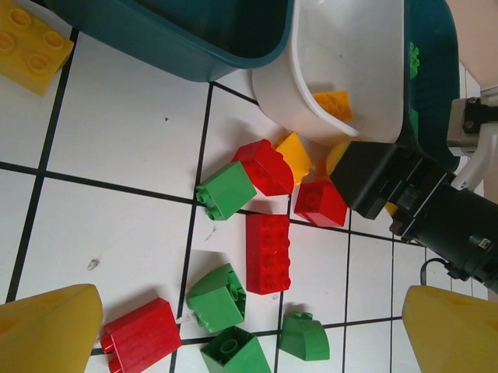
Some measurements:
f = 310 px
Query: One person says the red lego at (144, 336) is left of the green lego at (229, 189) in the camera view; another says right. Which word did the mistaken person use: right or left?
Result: right
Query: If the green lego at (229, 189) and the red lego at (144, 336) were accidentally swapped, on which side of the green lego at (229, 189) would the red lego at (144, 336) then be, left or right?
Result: right
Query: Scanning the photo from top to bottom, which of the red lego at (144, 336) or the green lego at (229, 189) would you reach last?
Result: the red lego
